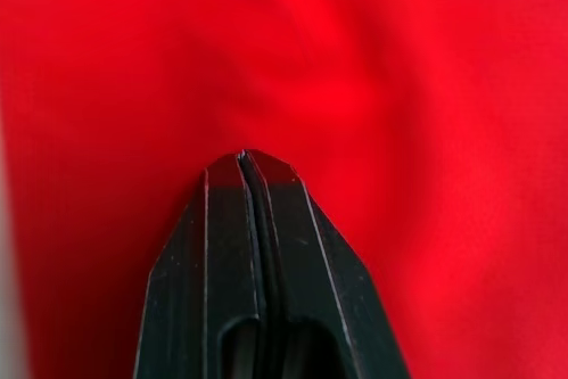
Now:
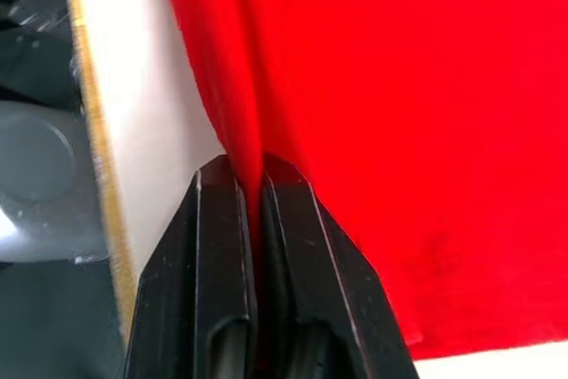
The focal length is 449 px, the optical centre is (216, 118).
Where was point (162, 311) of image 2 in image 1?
on the gripper
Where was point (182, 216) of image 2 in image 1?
on the gripper
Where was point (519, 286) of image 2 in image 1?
out of view
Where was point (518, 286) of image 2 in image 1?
out of view
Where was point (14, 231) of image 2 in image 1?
out of view
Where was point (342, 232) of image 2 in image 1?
on the gripper
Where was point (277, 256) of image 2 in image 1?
on the gripper
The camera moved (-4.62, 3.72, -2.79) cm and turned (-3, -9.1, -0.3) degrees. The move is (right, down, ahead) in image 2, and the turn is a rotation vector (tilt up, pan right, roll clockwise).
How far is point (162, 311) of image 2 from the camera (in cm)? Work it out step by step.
Match in image 1: it moves with the camera, so can't triangulate
Estimated depth ~ 5.9 cm
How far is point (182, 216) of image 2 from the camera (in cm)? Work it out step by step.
Match in image 1: it moves with the camera, so can't triangulate
Estimated depth ~ 7.2 cm
